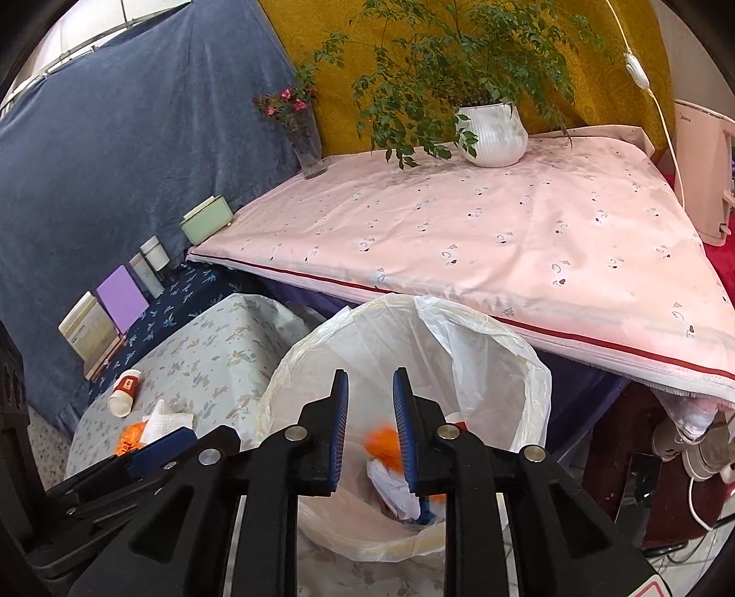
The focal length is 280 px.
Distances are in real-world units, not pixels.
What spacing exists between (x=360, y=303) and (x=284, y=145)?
3.519 ft

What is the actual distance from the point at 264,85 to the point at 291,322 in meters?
1.023

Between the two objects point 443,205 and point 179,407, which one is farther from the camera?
point 443,205

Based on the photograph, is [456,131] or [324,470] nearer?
[324,470]

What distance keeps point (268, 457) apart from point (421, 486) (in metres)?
0.041

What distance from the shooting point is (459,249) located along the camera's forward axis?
0.309 m

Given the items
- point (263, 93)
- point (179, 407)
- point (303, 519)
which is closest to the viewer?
point (303, 519)

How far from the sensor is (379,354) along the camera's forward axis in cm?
34.7

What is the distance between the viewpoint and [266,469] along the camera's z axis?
0.061 m

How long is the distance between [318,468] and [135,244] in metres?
1.189

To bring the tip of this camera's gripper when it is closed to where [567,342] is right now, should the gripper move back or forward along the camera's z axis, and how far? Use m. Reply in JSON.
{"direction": "forward", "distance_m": 0.060}

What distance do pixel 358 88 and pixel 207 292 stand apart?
682mm

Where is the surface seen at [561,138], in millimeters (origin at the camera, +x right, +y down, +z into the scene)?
(505, -450, 523)

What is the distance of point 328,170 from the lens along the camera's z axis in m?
1.030

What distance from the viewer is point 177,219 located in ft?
2.920

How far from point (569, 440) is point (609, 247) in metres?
0.397

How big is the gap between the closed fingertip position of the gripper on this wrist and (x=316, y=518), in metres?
0.125

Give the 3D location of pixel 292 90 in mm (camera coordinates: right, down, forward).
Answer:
(-280, -793, 780)

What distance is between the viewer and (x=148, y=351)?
0.615 m

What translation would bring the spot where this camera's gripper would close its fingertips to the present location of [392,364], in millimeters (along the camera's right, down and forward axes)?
(27, 34, 229)

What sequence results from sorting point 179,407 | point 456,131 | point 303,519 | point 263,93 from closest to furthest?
point 303,519 → point 179,407 → point 456,131 → point 263,93

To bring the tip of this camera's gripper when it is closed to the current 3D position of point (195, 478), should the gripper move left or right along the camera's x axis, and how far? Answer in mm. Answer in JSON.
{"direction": "left", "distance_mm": 44}

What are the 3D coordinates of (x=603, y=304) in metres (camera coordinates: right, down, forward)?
(0.197, -0.004, 0.179)

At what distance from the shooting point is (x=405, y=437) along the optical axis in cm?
8.0

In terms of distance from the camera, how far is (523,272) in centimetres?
24.3

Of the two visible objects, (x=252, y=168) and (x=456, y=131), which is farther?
(x=252, y=168)

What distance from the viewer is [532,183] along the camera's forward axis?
38.6cm
